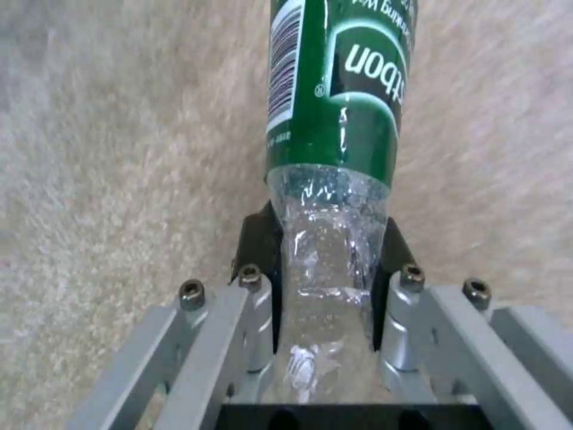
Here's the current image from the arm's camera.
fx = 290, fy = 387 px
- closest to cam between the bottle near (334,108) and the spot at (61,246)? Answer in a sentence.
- Between the bottle near (334,108) and the spot at (61,246), the lens is nearest to the bottle near (334,108).
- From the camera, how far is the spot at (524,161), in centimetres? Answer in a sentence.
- The spot at (524,161) sits 18cm from the camera.
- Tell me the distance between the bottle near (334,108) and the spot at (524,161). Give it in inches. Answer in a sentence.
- The bottle near (334,108) and the spot at (524,161) sit about 6in from each other.
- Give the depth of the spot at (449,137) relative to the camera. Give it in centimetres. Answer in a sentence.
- Looking through the camera, the spot at (449,137) is about 19cm away.
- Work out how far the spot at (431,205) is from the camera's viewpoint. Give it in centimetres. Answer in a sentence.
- The camera is separated from the spot at (431,205) by 18cm.
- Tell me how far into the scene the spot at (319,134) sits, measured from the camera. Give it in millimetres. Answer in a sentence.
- The distance from the camera to the spot at (319,134) is 96mm.
